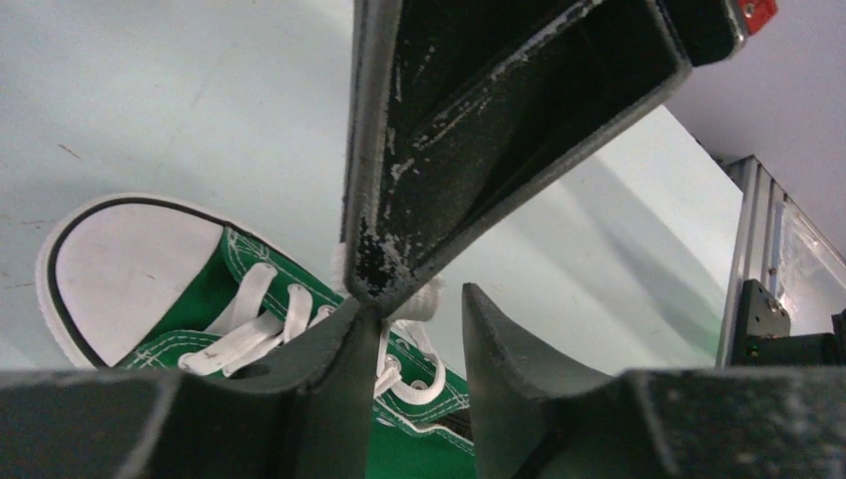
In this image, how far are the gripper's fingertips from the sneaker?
10.5 centimeters.
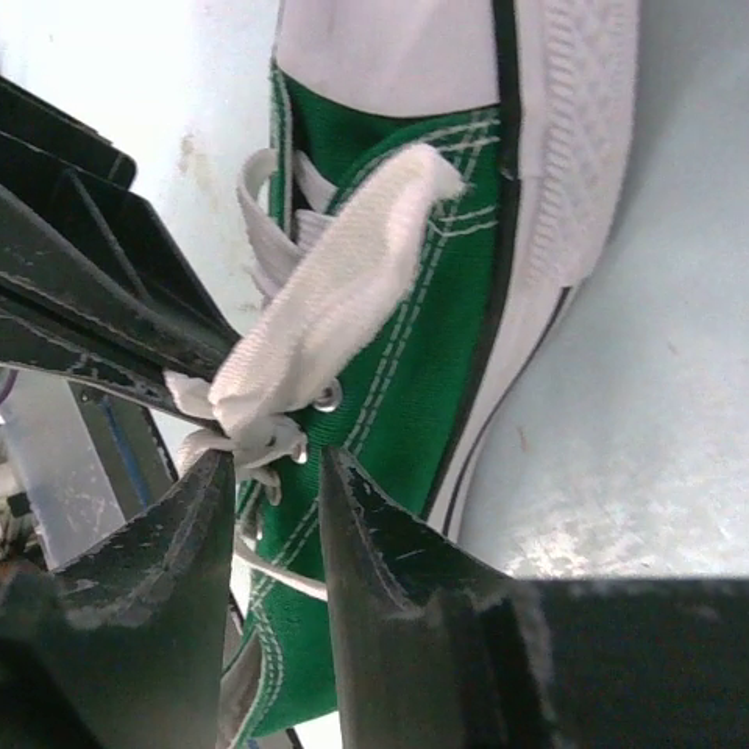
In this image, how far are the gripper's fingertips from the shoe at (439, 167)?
7.3 centimeters.
